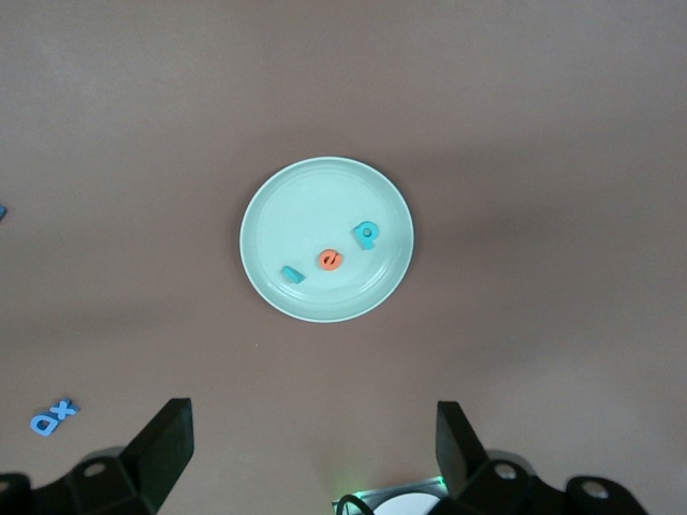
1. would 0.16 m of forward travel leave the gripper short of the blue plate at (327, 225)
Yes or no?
yes
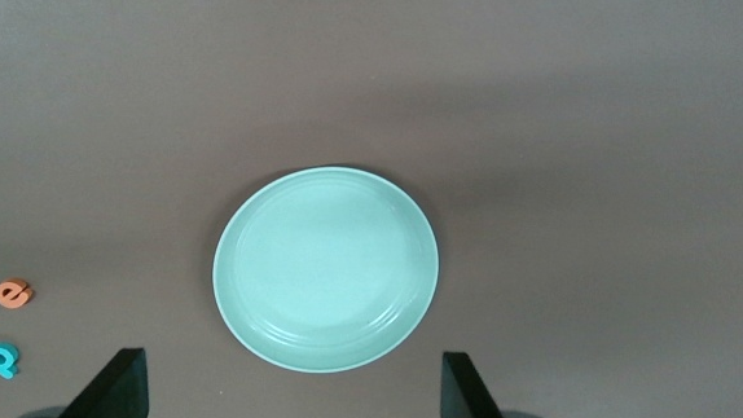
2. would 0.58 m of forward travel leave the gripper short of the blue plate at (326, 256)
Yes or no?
no
